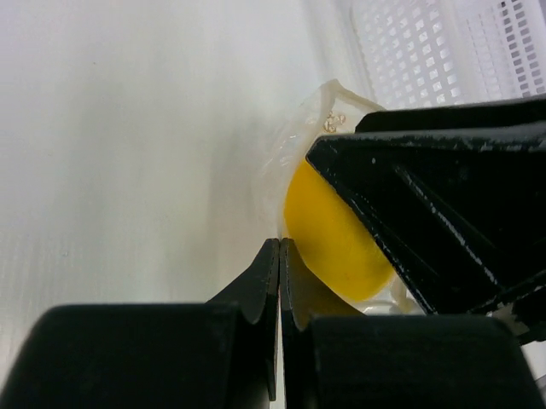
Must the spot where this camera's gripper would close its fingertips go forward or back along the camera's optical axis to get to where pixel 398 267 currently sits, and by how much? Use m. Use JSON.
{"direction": "back", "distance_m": 0.030}

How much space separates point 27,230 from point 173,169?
0.08 metres

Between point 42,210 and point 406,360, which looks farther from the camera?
point 42,210

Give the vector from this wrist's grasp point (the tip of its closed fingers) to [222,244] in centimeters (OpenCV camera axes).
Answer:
(-3.6, 0.6, 6.4)

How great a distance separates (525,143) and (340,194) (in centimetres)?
6.0

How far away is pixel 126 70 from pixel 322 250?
0.16 meters

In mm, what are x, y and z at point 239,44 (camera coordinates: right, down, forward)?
(-29, -120, 248)

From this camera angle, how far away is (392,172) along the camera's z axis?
0.378ft

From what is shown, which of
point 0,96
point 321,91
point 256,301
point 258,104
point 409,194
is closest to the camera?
point 256,301

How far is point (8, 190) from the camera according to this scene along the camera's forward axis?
15.3 centimetres

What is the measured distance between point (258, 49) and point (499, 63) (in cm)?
34.7

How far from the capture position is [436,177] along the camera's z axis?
10.6 centimetres

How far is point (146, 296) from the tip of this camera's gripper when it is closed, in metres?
0.09

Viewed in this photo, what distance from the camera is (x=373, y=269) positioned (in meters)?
0.14

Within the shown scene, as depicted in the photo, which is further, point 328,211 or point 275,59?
point 275,59

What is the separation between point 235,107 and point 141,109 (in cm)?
6.7

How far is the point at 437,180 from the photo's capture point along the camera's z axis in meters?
0.11

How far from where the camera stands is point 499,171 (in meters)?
0.09

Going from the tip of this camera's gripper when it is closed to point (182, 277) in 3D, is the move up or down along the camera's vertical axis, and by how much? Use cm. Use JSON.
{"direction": "down", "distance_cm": 2.3}

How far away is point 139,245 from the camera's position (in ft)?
0.60

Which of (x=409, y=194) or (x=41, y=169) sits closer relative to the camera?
(x=409, y=194)

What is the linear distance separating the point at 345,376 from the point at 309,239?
0.11 m

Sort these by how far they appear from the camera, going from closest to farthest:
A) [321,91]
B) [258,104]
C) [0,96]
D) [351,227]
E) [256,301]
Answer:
1. [256,301]
2. [351,227]
3. [0,96]
4. [258,104]
5. [321,91]

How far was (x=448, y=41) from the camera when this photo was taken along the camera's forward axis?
24.6 centimetres

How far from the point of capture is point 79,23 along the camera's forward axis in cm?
18.3

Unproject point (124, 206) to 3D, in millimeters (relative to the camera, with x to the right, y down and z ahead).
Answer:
(-84, 1, 182)

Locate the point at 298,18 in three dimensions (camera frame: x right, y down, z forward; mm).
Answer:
(18, -165, 293)
